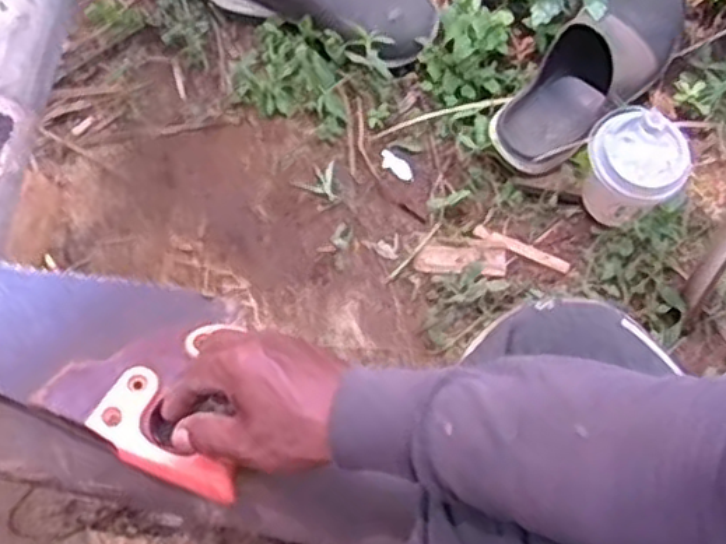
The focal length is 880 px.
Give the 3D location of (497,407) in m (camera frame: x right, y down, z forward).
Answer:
(0.071, 0.071, 0.463)

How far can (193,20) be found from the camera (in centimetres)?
99.7

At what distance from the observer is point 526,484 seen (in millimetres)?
450

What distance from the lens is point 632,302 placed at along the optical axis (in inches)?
32.54

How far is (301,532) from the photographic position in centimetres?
63.5

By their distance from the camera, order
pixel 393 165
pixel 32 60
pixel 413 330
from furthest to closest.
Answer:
pixel 393 165
pixel 413 330
pixel 32 60

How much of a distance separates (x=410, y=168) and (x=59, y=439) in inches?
17.88

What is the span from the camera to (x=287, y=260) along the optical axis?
2.863ft

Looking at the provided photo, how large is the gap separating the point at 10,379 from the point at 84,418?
52 millimetres

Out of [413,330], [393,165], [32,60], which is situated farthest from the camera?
[393,165]

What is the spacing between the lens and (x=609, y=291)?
0.834 metres

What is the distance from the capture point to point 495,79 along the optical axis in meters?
0.925

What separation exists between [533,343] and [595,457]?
0.327 feet

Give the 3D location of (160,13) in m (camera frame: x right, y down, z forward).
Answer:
(-0.224, -0.288, 0.995)

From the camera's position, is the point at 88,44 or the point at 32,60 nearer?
the point at 32,60

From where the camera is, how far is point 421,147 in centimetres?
92.6

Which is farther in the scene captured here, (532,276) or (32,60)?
(532,276)

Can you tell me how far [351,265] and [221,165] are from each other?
0.179 m

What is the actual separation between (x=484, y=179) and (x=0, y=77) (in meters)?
0.455

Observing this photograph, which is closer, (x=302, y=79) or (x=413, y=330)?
(x=413, y=330)

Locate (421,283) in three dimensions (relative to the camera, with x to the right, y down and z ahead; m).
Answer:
(0.057, 0.011, 0.853)

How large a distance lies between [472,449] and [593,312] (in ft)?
0.441

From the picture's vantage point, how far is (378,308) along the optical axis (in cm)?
84.5
